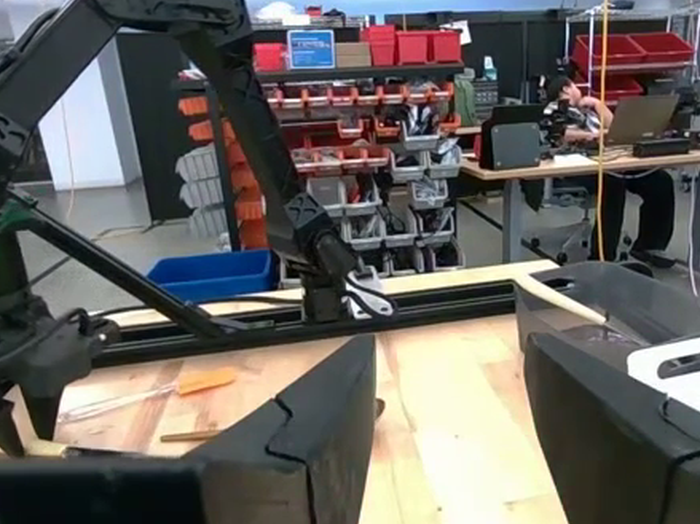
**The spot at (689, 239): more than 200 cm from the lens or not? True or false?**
true

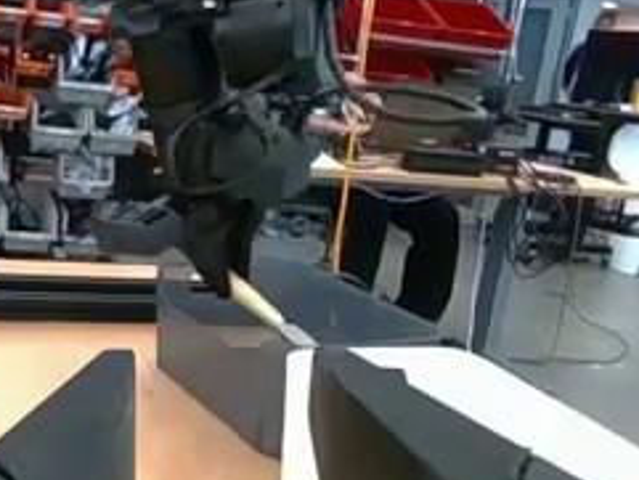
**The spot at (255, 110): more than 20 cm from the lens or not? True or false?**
true

